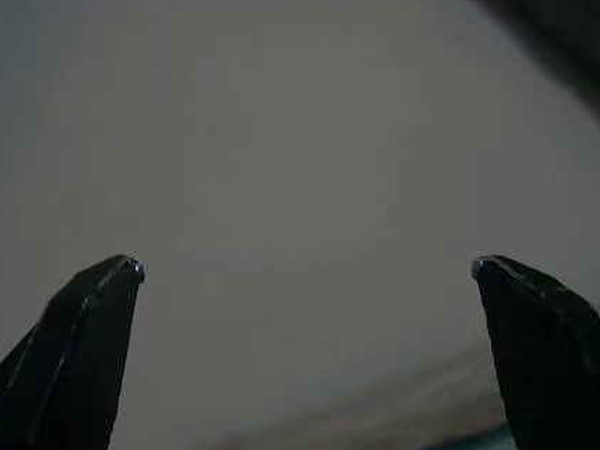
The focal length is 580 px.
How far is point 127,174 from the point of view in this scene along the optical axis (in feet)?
1.343

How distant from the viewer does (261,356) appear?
0.335 metres

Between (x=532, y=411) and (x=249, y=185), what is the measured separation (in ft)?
1.055

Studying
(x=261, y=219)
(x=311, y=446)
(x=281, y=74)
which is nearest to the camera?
(x=311, y=446)

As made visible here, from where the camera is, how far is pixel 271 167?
40.9 cm

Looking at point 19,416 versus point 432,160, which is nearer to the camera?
point 19,416

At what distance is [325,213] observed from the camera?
1.266 ft

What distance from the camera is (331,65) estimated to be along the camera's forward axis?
472 millimetres

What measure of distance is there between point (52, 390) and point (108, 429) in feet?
0.080

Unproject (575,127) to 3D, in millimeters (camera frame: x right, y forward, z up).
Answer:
(193, 416, 69)

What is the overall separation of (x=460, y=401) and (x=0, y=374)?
31.4 centimetres

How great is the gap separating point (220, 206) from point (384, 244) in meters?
0.111

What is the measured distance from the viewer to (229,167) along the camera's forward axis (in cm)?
41.0

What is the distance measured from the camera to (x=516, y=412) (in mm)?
98

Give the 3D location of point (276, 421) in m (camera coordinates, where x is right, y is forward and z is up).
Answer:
(-0.014, 0.324, -0.109)

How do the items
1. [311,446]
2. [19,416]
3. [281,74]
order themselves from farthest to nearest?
[281,74], [311,446], [19,416]

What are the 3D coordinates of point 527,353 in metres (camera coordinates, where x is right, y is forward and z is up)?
(0.036, 0.094, -0.020)

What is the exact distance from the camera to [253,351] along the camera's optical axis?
1.102 feet

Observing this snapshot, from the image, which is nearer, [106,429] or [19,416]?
[19,416]

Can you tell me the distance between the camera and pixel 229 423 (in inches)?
12.62

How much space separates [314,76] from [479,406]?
10.68 inches

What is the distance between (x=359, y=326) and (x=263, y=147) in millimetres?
152

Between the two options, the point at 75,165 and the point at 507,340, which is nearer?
the point at 507,340
